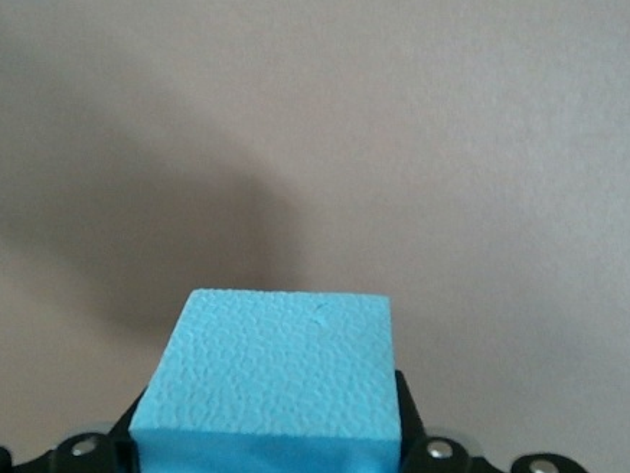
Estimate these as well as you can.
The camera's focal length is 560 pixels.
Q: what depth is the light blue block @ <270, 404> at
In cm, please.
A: 12.6cm.
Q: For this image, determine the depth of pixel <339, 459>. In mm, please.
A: 120mm, roughly.
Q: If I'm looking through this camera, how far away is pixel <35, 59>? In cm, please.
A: Pixel <35, 59> sits about 18.9cm away.
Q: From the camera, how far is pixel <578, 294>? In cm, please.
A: The camera is 22.9cm from pixel <578, 294>.
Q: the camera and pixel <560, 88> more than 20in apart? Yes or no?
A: No.
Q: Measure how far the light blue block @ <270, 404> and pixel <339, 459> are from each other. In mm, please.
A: roughly 19mm
